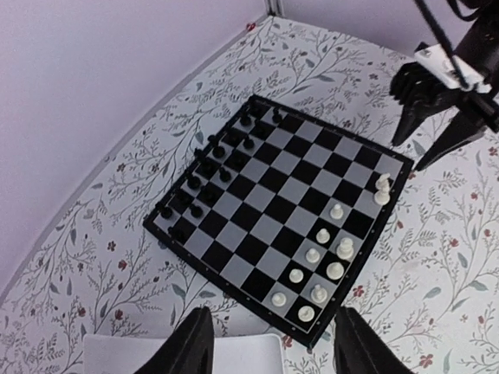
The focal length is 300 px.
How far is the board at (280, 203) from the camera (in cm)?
38.7
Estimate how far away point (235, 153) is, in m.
0.430
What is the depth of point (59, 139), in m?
0.418
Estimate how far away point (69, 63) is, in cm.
37.6
